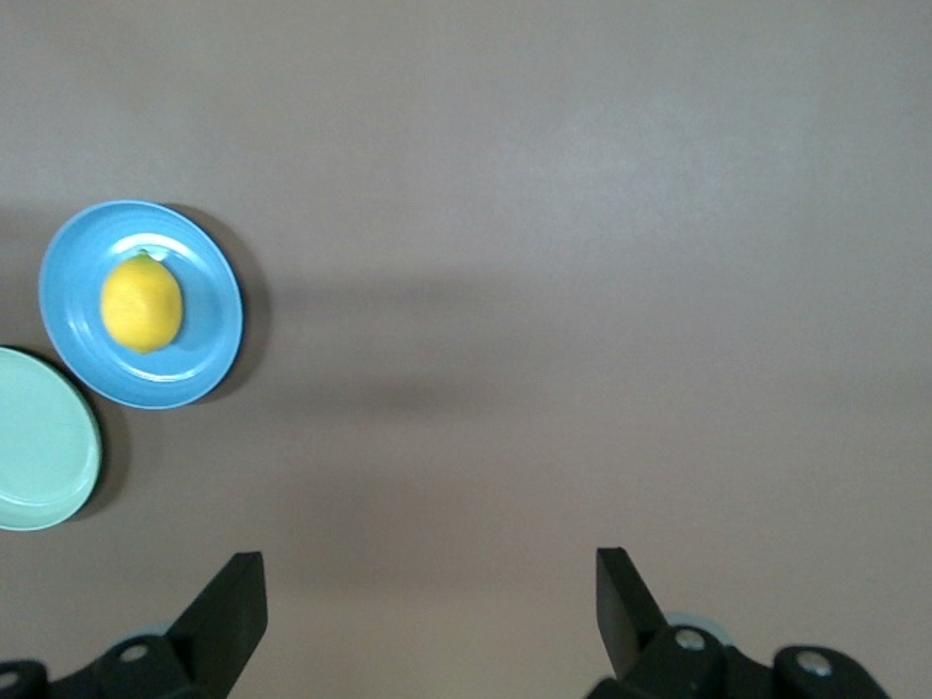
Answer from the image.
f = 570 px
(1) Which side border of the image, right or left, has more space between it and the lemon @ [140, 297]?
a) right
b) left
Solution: a)
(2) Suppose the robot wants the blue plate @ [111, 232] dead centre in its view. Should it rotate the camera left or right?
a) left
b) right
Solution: a)
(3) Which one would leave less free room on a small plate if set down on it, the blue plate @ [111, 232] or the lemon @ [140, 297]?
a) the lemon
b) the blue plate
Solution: b)
